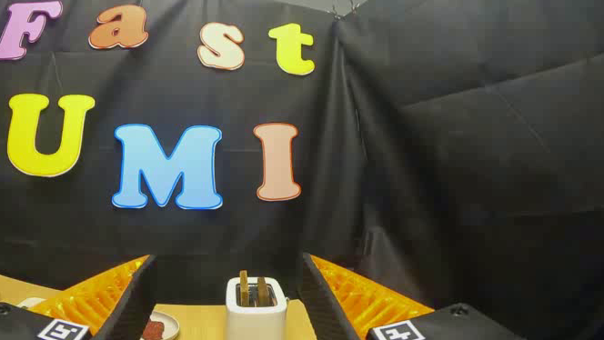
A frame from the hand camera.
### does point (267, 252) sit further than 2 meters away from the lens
No

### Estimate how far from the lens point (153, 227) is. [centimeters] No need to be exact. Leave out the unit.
88

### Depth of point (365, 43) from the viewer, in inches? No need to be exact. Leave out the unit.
46

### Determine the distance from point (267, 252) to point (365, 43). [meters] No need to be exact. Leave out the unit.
1.06

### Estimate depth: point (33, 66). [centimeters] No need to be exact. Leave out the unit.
68

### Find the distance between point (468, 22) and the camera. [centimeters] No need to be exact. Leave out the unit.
71

